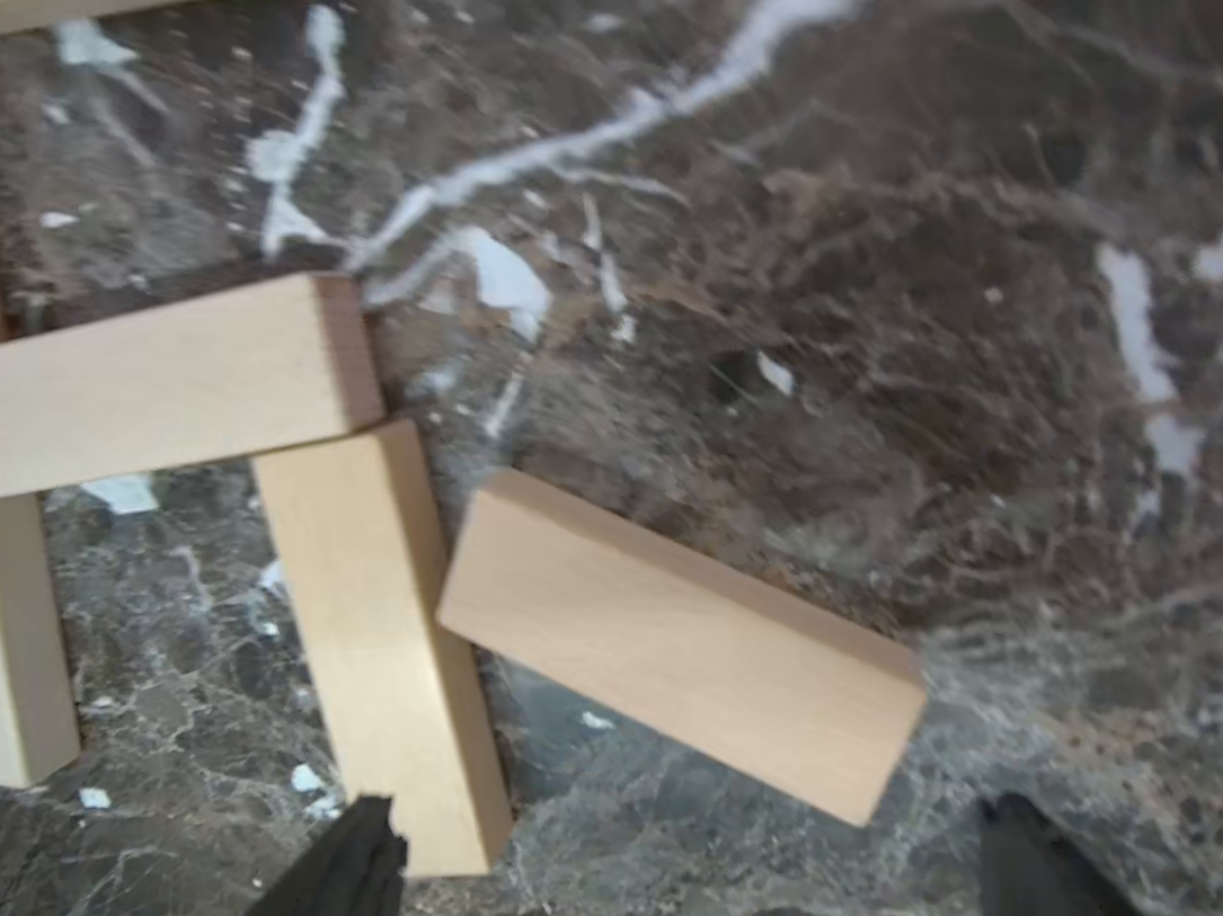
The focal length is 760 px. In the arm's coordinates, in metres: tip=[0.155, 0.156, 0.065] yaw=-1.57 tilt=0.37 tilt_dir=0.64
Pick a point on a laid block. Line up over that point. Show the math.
Laid block: at (755, 677)
Where the gripper would land: (744, 661)
Offset right in the picture ~ 0.002 m
Offset up in the picture ~ -0.003 m
Picture right, in the arm's axes = (cos(yaw), sin(yaw)) = (cos(-1.57), sin(-1.57)) = (0.001, -1.000)
Picture up, in the arm's axes = (-sin(yaw), cos(yaw)) = (1.000, 0.001)
Move = offset right * picture right + offset up * picture up = 0.002 * (0.001, -1.000) + (-0.003) * (1.000, 0.001) = (-0.003, -0.002) m
Target = tip + move = (0.155, 0.156) + (-0.003, -0.002) = (0.152, 0.154) m
Length of the move = sqrt((-0.003)**2 + (-0.002)**2) = 0.004 m
Lined up already (within 0.02 m)? 0.004 < 0.02, so yes
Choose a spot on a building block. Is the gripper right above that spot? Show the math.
Building block: at (349, 508)
Where the gripper would land: (744, 661)
Offset right in the picture ~ -0.077 m
Offset up in the picture ~ 0.023 m
Picture right, in the arm's axes = (cos(yaw), sin(yaw)) = (cos(-1.57), sin(-1.57)) = (0.001, -1.000)
Picture up, in the arm's axes = (-sin(yaw), cos(yaw)) = (1.000, 0.001)
Move = offset right * picture right + offset up * picture up = -0.077 * (0.001, -1.000) + 0.023 * (1.000, 0.001) = (0.023, 0.077) m
Target = tip + move = (0.155, 0.156) + (0.023, 0.077) = (0.178, 0.233) m
Length of the move = sqrt(0.023**2 + 0.077**2) = 0.080 m
Lined up (within 0.02 m)? 0.080 >= 0.02, so no
